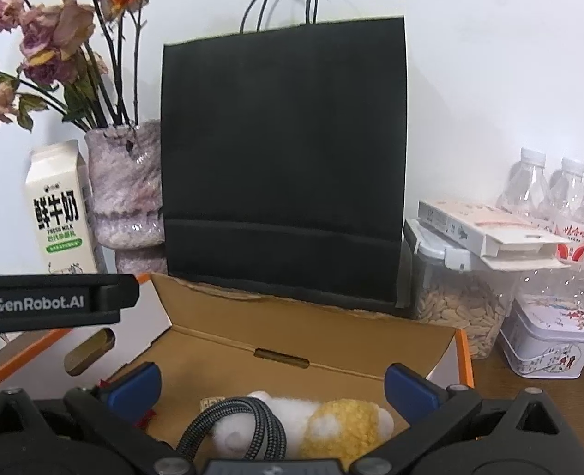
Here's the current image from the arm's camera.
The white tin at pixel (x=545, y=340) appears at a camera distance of 26.4 centimetres.
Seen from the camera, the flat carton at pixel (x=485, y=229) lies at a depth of 25.9 centimetres.
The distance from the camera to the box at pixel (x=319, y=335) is 30.3 centimetres.
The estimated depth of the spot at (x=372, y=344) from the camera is 28.6 centimetres.
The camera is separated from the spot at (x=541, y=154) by 31.0 centimetres.
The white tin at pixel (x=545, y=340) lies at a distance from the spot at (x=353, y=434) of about 23.9 centimetres.
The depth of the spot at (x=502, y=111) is 33.6 centimetres.
